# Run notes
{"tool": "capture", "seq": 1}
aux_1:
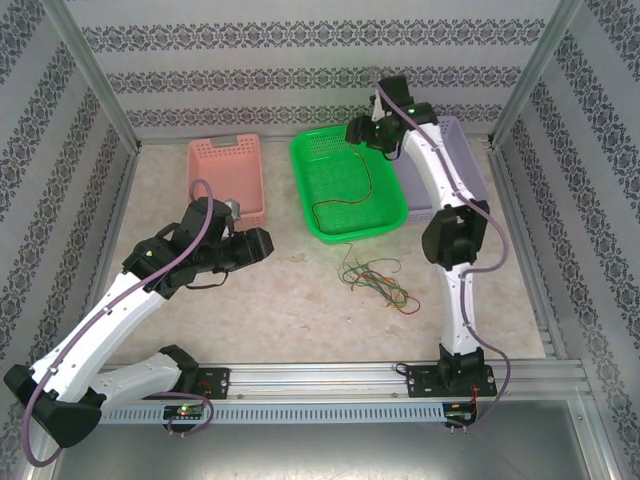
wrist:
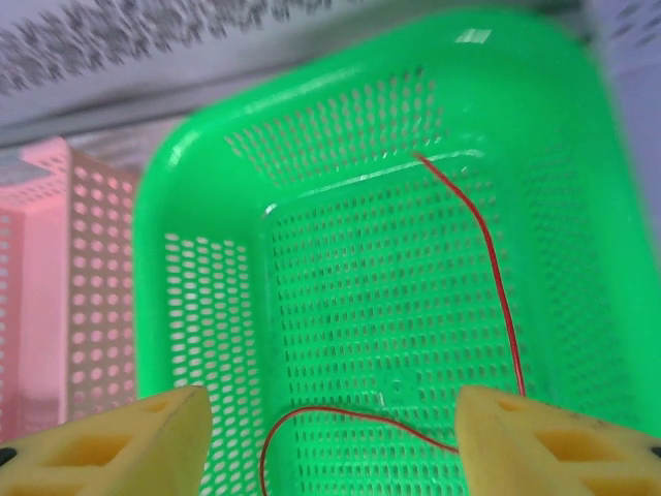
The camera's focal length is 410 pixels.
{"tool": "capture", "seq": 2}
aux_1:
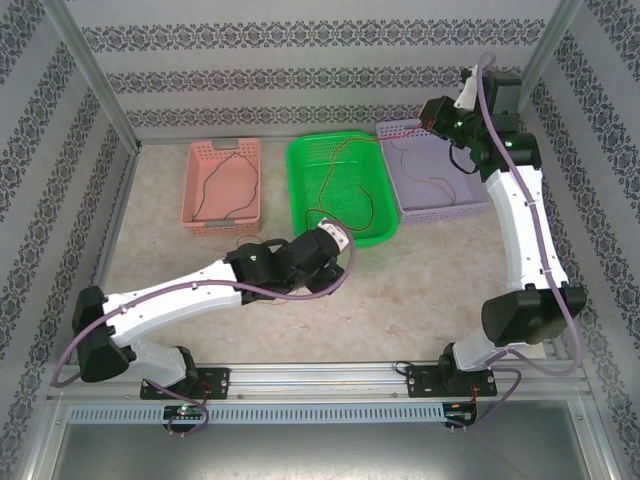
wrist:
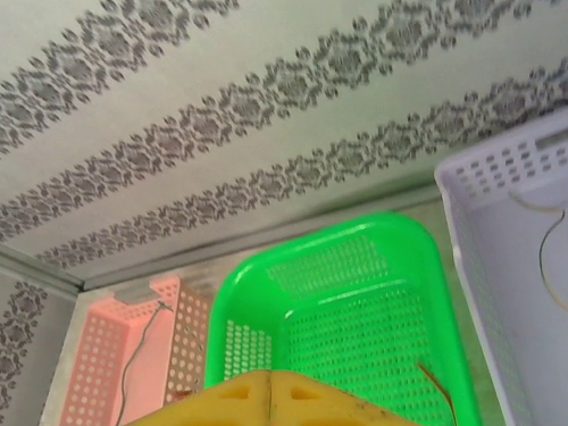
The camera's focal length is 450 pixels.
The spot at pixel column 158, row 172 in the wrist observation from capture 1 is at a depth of 26 cm.
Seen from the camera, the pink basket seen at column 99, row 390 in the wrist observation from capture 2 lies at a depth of 66 cm.
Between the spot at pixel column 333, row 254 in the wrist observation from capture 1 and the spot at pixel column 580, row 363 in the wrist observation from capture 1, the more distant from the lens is the spot at pixel column 333, row 254 in the wrist observation from capture 1.
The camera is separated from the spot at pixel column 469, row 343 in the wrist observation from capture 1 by 26 cm.
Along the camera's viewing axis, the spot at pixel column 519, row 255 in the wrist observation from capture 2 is 45 cm out.
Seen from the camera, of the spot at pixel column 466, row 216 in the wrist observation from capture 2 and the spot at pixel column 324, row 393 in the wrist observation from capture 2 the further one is the spot at pixel column 466, row 216 in the wrist observation from capture 2.
